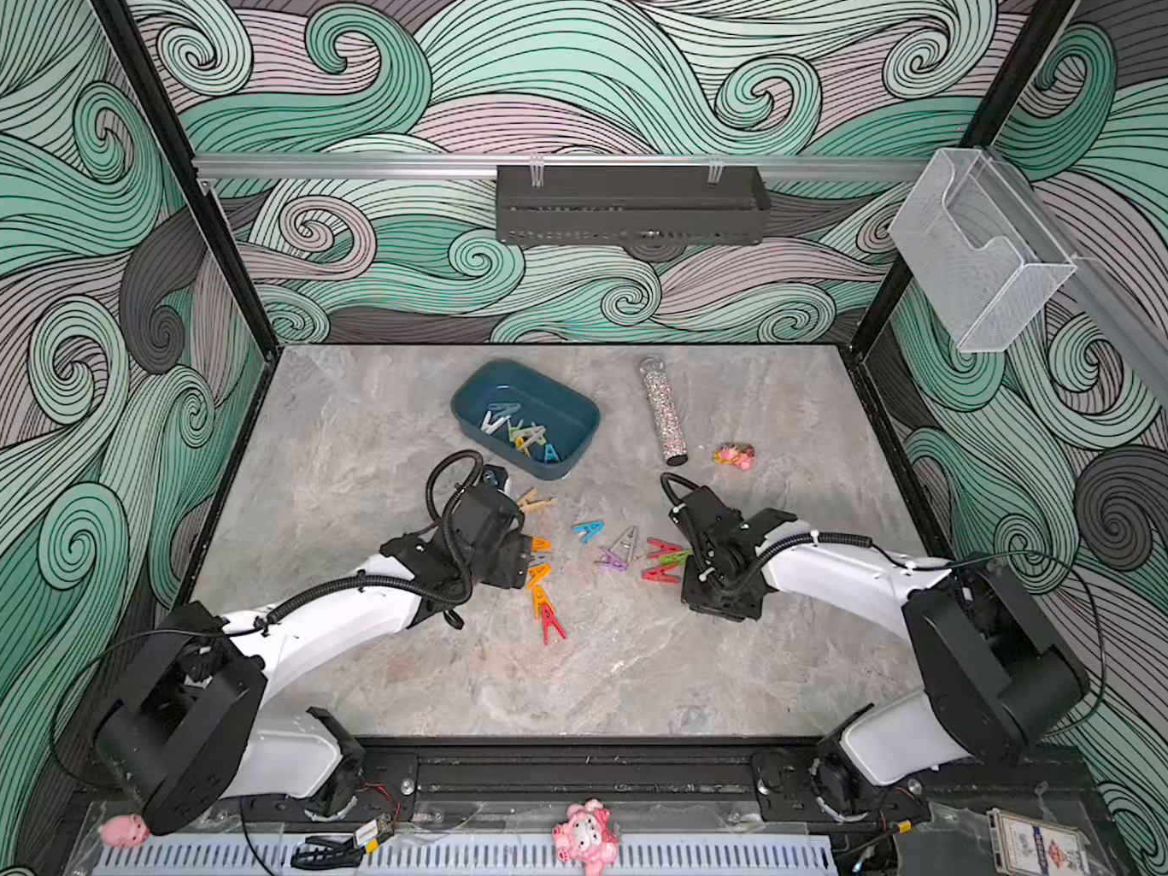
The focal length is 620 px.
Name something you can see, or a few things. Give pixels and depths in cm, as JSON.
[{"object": "red clothespin", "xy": [549, 618], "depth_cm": 87.8}, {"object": "red clothespin", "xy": [659, 548], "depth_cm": 95.2}, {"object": "grey clothespin", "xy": [625, 548], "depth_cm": 95.0}, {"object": "pink pig plush", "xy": [589, 838], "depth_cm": 68.4}, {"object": "rhinestone silver microphone", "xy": [674, 444], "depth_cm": 104.4}, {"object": "pink strawberry bear toy", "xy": [732, 453], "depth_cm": 103.6}]
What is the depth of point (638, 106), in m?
0.92
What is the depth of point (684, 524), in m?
0.76
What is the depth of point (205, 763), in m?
0.42
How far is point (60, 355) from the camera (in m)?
0.74
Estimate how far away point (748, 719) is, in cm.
80.3
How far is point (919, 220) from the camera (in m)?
1.00
